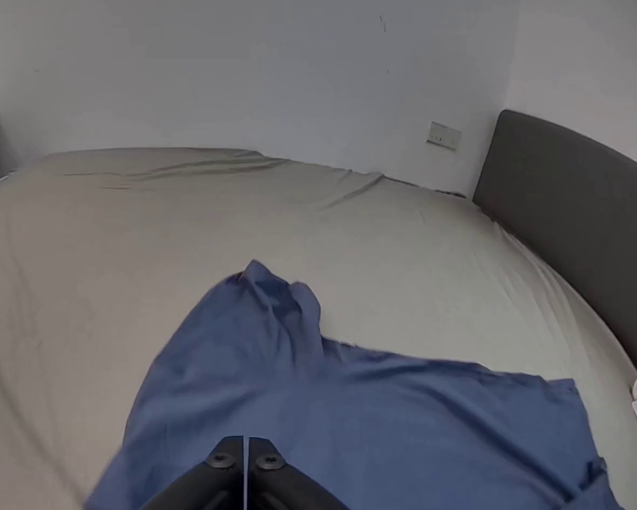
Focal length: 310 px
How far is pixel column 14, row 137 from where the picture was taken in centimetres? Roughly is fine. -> 81 cm
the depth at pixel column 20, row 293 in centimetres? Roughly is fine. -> 30 cm
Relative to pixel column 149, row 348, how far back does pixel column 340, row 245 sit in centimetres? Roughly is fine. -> 30 cm
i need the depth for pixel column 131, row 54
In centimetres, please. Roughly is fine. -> 84 cm
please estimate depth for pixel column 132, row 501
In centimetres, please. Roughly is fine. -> 15 cm
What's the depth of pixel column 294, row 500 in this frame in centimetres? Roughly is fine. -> 6 cm
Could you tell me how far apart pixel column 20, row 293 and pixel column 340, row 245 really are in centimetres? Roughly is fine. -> 56 cm
